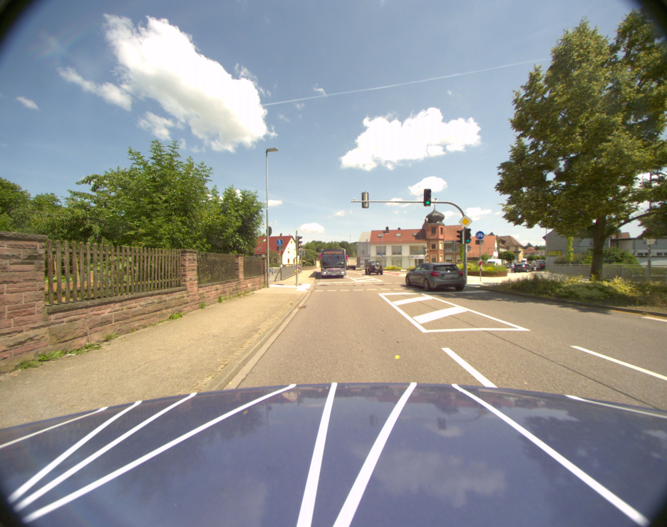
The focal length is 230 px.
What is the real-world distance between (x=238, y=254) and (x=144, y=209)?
5746 mm

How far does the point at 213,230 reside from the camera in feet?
32.4

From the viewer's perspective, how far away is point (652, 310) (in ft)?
21.9

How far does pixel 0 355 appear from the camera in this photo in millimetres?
2967

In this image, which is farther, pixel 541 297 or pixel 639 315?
pixel 541 297

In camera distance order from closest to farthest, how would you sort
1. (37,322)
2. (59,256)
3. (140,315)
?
(37,322) → (59,256) → (140,315)

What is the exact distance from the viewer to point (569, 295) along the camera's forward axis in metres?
8.41

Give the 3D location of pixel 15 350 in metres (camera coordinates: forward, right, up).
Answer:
(3.11, -4.24, -1.12)

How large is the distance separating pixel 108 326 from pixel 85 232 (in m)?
9.37

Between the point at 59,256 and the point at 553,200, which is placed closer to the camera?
the point at 59,256

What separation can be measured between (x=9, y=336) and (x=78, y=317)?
0.82m

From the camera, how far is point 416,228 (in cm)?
5551

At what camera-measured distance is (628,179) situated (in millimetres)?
7459

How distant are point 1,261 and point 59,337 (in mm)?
1309

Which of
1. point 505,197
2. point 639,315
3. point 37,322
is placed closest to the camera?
point 37,322

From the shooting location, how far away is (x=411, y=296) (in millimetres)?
10796

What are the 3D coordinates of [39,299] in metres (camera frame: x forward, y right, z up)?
(3.45, -4.35, -0.49)

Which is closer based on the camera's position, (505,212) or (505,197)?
(505,197)

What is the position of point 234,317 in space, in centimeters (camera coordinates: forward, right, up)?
(702, -302, -153)

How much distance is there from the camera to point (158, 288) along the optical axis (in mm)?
5789

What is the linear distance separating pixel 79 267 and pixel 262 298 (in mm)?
6779

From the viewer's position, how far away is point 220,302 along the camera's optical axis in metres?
8.32

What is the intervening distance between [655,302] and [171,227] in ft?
47.6
